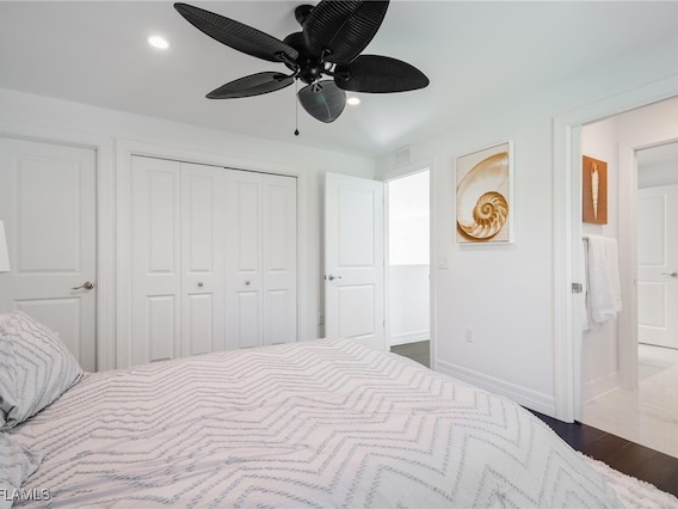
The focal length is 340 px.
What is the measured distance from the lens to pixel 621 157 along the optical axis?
3028mm

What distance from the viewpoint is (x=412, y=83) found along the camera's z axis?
1680 millimetres

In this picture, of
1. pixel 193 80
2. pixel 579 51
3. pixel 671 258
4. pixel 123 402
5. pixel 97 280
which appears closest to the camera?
pixel 123 402

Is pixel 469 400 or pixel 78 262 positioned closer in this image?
pixel 469 400

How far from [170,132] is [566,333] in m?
3.62

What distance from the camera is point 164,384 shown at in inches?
56.9

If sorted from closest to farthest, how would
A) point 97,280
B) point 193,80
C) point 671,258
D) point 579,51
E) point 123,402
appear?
point 123,402 < point 579,51 < point 193,80 < point 97,280 < point 671,258

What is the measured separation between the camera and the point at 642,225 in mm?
4452

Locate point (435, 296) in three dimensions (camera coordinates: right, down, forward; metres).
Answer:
(0.96, 0.42, 3.38)

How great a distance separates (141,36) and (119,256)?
1.73m

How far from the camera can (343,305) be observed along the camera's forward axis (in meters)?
3.77

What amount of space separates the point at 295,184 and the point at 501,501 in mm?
3402

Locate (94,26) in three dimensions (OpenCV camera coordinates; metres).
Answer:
(-1.29, -1.21, 1.87)

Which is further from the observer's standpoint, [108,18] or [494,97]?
[494,97]

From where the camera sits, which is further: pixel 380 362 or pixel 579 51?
pixel 579 51

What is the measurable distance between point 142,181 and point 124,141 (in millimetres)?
338

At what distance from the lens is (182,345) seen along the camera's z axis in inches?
126

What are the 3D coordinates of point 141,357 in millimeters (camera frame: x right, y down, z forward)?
(-1694, 887, 3014)

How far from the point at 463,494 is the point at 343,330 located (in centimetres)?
294

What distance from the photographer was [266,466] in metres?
0.84

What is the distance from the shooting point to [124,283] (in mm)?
2939

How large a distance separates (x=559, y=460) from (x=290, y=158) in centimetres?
342

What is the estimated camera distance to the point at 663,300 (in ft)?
14.1
